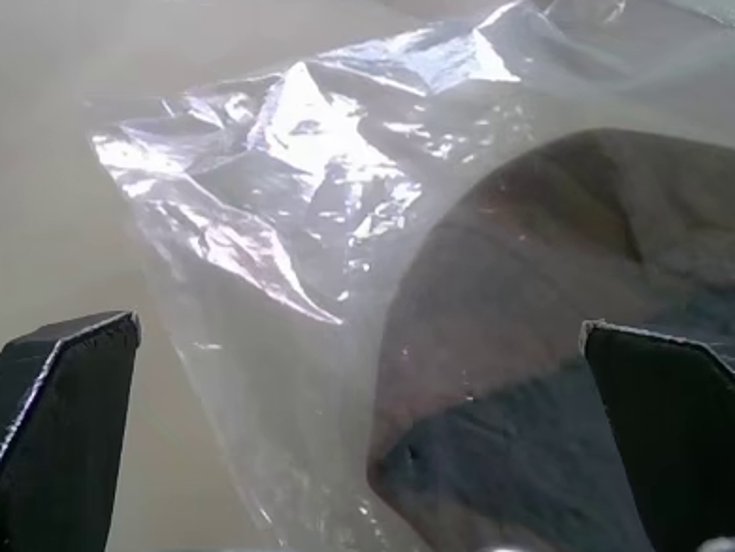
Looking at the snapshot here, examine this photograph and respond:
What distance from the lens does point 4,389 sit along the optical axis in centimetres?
6.5

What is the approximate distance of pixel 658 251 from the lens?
0.753ft

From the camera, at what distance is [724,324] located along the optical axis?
0.700 ft

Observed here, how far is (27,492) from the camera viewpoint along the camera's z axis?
60 mm

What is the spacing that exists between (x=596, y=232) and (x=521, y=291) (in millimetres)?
36

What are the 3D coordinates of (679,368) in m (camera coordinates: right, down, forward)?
(0.033, 0.010, 0.082)

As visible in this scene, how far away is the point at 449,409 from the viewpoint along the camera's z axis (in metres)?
0.180

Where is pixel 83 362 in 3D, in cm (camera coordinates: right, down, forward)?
(-3.0, 0.9, 7.6)

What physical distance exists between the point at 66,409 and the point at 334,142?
0.614ft

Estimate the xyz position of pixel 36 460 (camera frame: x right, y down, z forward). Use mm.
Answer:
(-29, 16, 62)

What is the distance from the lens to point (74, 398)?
0.238 ft

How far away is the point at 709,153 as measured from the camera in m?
0.261

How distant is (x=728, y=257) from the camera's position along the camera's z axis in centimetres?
22.9

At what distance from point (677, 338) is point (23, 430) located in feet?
0.219

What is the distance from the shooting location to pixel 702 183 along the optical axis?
0.818 ft
